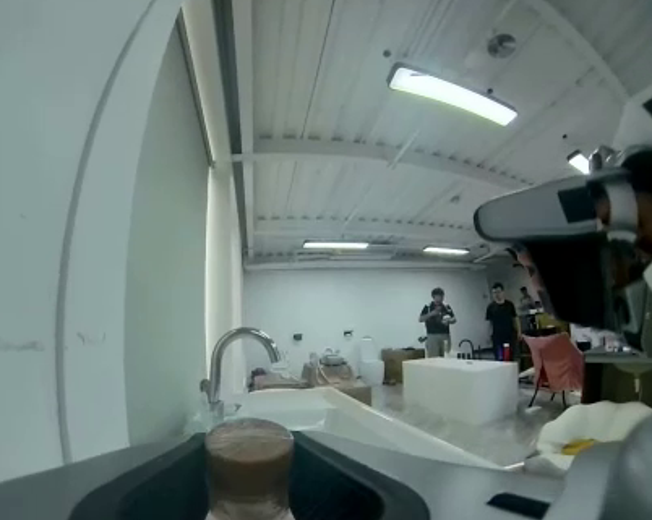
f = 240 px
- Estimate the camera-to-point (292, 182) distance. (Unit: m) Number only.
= 3.16
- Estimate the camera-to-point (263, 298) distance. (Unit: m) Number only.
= 4.76
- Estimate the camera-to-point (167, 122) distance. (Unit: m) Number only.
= 0.86
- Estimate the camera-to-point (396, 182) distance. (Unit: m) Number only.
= 3.47
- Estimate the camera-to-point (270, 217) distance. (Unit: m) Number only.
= 3.98
